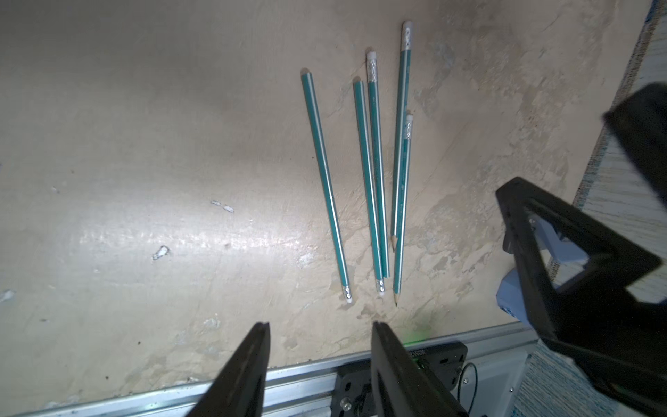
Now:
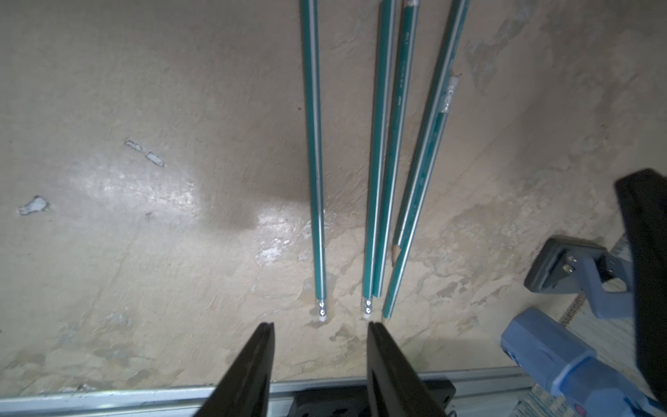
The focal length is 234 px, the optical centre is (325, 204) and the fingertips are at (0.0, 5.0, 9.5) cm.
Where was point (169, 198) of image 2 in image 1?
[238, 232]
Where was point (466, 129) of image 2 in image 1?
[426, 145]
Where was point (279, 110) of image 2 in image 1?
[300, 161]
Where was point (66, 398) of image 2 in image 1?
[178, 390]
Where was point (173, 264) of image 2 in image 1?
[244, 277]
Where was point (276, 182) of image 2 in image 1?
[304, 207]
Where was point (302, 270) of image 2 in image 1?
[329, 266]
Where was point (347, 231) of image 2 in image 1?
[356, 232]
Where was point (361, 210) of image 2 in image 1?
[363, 215]
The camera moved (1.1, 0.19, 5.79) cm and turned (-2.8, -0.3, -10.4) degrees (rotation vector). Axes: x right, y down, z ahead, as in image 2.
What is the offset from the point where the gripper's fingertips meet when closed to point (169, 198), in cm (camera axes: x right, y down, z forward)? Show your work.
In image 1: (238, 232)
Lens distortion: small
Without the rotation = (238, 232) rotated by (2.8, 0.3, 10.4) degrees = (237, 205)
Shift in x = 237 − 169 = 68 px
Pixels from centre = 237 − 325 = -88 px
Depth = (focal length × move right − pixels from centre × move ahead) ÷ shift = (234 × 1.1 − (-88) × 5.79) ÷ 68 = (257.4 − (-509.52)) ÷ 68 = 766.92 ÷ 68 = 11.3 cm
Right of the camera = (x − centre x) × depth ÷ focal length = (169 − 325) × 11.3 ÷ 234 = -7.5 cm
Down from the camera = (y − centre y) × depth ÷ focal length = (198 − 204) × 11.3 ÷ 234 = -0.3 cm
Offset = (right, down, depth) − fingertips = (-7.5, -0.3, 11.3) − (0.0, 5.0, 9.5) = (-7.5, -5.3, 1.8) cm
Between the fingers? no
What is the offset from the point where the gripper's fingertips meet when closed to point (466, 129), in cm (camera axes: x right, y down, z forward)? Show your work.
In image 1: (426, 145)
Lens distortion: small
Without the rotation = (426, 145) rotated by (2.8, 0.3, 10.4) degrees = (439, 152)
Shift in x = 439 − 466 = -27 px
Pixels from centre = 439 − 325 = 114 px
Depth = (focal length × move right − pixels from centre × move ahead) ÷ shift = (234 × 1.1 − 114 × 5.79) ÷ (-27) = (257.4 − 660.06) ÷ (-27) = -402.66 ÷ (-27) = 14.9 cm
Right of the camera ≈ 9.0 cm
Down from the camera ≈ -4.4 cm
Offset = (right, down, depth) − fingertips = (9.0, -4.4, 14.9) − (0.0, 5.0, 9.5) = (9.0, -9.4, 5.4) cm
Between the fingers? no
